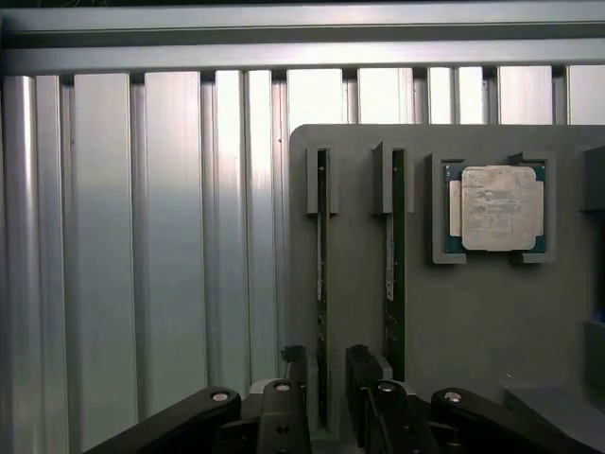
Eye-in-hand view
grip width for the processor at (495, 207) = 5 cm
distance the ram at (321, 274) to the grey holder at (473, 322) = 9 cm
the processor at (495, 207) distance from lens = 19 cm
